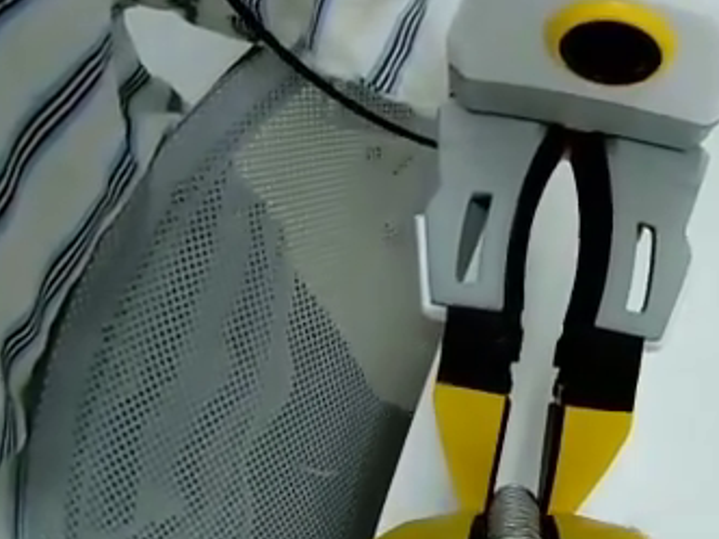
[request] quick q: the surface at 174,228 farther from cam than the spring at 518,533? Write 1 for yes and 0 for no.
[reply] 1
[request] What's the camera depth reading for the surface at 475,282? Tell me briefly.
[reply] 12.5 cm from the camera.
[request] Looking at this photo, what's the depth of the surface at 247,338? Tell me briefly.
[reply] Approximately 25.6 cm.
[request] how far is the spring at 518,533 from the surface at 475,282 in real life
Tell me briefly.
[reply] ~6.9 cm
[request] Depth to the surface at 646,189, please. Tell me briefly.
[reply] About 11.3 cm.
